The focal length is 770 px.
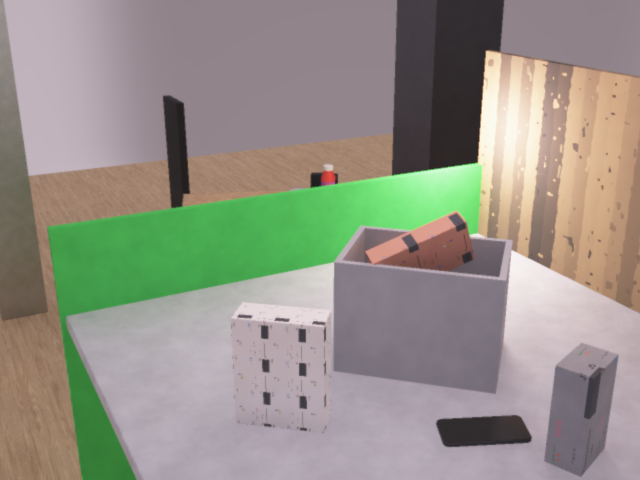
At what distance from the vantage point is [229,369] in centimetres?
144.0

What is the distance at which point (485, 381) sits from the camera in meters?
1.35

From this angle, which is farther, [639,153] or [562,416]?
[639,153]

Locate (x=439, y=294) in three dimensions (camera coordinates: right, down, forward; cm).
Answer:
(20.7, 9.4, 131.5)

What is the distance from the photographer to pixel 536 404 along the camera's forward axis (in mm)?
1316

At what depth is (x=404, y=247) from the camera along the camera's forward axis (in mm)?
1345

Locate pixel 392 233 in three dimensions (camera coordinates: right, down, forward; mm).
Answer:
(143, -13, 1505)

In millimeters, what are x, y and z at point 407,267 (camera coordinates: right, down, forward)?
(152, 48, 1327)

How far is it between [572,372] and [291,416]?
0.45 m

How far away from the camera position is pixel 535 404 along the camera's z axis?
131.6 centimetres

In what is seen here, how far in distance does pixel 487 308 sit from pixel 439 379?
0.17 meters

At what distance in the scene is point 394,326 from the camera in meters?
1.36

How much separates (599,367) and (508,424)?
212mm

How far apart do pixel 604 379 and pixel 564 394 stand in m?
0.06

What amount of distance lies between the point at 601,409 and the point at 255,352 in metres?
0.54

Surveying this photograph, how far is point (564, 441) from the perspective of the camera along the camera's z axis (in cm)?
113.3

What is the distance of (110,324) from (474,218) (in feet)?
3.33

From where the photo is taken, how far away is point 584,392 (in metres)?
1.09

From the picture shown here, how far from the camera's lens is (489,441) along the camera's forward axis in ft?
3.96

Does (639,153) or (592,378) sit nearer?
(592,378)
